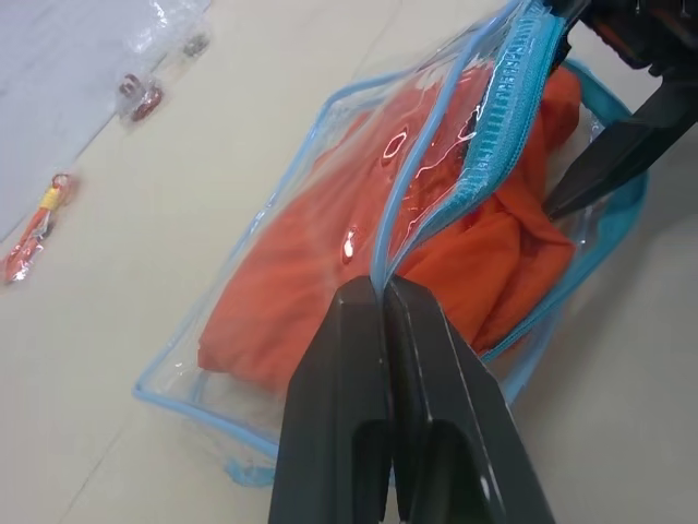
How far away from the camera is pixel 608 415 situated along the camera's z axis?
0.470ft

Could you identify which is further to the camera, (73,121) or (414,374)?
(73,121)

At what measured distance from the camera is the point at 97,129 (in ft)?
1.778

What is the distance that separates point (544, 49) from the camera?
10.7 centimetres

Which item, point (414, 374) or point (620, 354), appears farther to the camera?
point (620, 354)

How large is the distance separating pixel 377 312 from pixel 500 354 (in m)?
0.095

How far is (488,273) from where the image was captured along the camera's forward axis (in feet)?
0.454

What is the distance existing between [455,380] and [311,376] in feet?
0.070

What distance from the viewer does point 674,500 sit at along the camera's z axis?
0.124 meters

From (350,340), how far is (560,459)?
116 millimetres

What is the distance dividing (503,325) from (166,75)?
551 mm

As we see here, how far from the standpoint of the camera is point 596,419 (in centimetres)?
14.4

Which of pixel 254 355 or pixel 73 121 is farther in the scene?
pixel 73 121

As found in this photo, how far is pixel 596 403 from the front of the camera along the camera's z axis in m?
0.147

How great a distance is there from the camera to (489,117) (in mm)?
102

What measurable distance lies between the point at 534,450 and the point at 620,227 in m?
0.093

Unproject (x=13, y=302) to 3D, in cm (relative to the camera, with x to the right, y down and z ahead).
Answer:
(-33.6, 3.9, 42.6)

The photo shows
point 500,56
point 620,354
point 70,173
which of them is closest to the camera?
point 500,56

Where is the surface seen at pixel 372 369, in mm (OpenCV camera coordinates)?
(3, 15, 63)

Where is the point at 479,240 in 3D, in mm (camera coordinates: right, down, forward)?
(42, -7, 139)

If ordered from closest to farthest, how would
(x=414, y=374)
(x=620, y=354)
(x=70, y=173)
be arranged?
(x=414, y=374)
(x=620, y=354)
(x=70, y=173)

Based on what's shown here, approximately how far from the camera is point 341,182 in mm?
184

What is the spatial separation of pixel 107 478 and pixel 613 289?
28.0 centimetres
